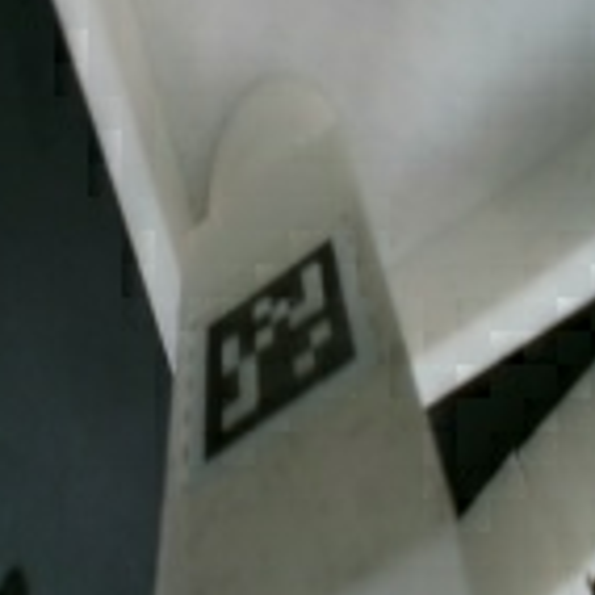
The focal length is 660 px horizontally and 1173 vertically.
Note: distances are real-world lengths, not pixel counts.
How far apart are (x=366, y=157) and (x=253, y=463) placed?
3.28 inches

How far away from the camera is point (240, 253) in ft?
0.363

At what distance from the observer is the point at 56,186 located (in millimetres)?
149

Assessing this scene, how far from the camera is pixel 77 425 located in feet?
0.540

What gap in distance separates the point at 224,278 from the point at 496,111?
7.5 cm

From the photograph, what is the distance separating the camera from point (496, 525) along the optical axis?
0.173 m

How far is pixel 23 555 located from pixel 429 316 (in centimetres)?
11.1

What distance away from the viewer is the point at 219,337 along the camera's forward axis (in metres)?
0.097

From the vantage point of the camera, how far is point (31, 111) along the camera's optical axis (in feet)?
0.474

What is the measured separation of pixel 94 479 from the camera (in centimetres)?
16.9

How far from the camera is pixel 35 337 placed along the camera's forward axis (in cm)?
15.8

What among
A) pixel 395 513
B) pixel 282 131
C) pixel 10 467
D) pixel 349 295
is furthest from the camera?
pixel 10 467

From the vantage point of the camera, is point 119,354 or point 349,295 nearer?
point 349,295

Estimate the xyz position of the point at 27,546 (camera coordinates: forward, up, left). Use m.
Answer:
(0.172, -0.037, 0.071)

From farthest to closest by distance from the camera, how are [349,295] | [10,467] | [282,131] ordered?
1. [10,467]
2. [282,131]
3. [349,295]

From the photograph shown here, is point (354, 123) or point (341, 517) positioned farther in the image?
point (354, 123)

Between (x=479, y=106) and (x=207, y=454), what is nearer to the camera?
(x=207, y=454)

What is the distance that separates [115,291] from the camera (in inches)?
6.17

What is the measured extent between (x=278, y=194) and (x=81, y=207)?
0.057m

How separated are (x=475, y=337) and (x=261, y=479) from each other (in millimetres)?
73

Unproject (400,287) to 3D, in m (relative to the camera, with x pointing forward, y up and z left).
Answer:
(0.153, 0.001, -0.023)

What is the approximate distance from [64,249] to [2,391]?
28 millimetres

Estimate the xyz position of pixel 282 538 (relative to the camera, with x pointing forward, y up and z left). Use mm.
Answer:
(68, -14, 2)
